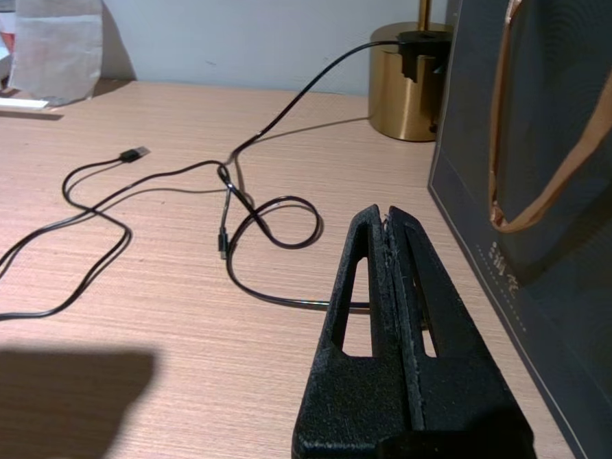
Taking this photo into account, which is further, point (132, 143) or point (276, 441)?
point (132, 143)

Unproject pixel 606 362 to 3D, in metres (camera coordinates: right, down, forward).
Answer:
(0.163, 0.072, 0.222)

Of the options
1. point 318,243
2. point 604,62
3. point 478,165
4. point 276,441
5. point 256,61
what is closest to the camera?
point 604,62

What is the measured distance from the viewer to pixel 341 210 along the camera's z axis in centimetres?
43.3

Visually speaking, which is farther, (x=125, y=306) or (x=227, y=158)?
(x=227, y=158)

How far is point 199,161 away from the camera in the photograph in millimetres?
503

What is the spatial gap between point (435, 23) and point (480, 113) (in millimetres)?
237

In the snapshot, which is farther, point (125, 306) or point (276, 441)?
point (125, 306)

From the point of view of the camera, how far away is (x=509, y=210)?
291 millimetres

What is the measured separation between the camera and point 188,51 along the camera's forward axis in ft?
2.033

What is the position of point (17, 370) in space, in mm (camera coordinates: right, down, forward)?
(-199, 98, 321)

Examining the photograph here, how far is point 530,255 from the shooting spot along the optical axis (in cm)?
27.8

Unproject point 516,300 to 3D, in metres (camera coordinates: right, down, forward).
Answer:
(0.151, 0.051, 0.303)

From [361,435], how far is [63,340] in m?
0.331

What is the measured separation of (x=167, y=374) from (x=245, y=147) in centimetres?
28.6

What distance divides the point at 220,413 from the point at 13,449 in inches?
4.86

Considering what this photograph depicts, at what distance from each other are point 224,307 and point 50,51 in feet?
1.378

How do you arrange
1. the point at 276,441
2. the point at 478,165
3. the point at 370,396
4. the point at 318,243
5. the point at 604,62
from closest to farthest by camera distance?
the point at 370,396
the point at 604,62
the point at 276,441
the point at 478,165
the point at 318,243

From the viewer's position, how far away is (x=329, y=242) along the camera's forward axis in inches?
15.77

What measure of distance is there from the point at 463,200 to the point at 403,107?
0.177 meters

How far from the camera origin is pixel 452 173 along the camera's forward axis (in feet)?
1.252

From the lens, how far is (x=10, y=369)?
322mm

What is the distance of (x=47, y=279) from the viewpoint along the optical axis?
383 millimetres
